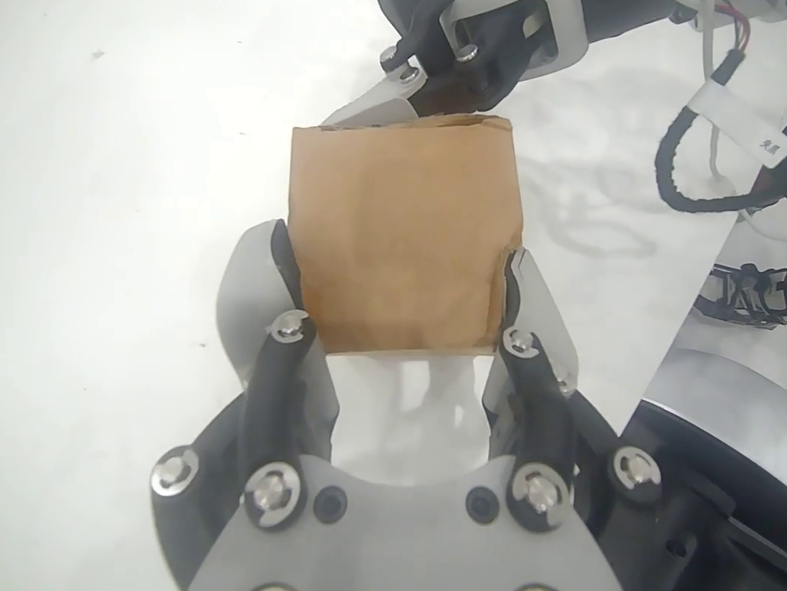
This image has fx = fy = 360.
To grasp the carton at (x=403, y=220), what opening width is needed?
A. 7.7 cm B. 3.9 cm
A. 7.7 cm
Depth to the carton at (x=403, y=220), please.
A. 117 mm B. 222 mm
A. 117 mm
